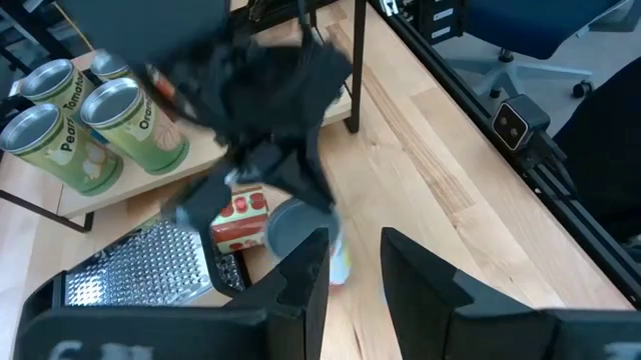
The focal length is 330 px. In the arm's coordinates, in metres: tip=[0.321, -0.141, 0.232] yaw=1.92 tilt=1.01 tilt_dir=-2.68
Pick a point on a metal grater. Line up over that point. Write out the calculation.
Metal grater: at (147, 271)
Where the gripper would land: (382, 358)
Gap right in the picture: about -0.215 m
Gap up in the picture: about 0.070 m
Picture right, in the arm's axes = (cos(yaw), sin(yaw)) = (cos(1.92), sin(1.92)) = (-0.342, 0.940)
Picture up, in the arm's axes = (-sin(yaw), cos(yaw)) = (-0.940, -0.342)
Move = gap right * picture right + gap up * picture up = -0.215 * (-0.342, 0.940) + 0.070 * (-0.940, -0.342) = (0.008, -0.226) m
Target = tip + move = (0.321, -0.141) + (0.008, -0.226) = (0.329, -0.367) m
Length of the move = sqrt(0.008^2 + (-0.226)^2) = 0.226 m
Already lined up (within 0.02 m)? 0.226 >= 0.02, so no
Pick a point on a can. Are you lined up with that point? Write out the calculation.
Can: at (43, 138)
Where the gripper would land: (382, 358)
Gap right in the picture: about -0.322 m
Gap up in the picture: about 0.188 m
Picture right, in the arm's axes = (cos(yaw), sin(yaw)) = (cos(1.92), sin(1.92)) = (-0.342, 0.940)
Picture up, in the arm's axes = (-sin(yaw), cos(yaw)) = (-0.940, -0.342)
Move = gap right * picture right + gap up * picture up = -0.322 * (-0.342, 0.940) + 0.188 * (-0.940, -0.342) = (-0.067, -0.367) m
Target = tip + move = (0.321, -0.141) + (-0.067, -0.367) = (0.254, -0.508) m
Length of the move = sqrt((-0.067)^2 + (-0.367)^2) = 0.373 m
Lined up (within 0.02 m)? 0.373 >= 0.02, so no
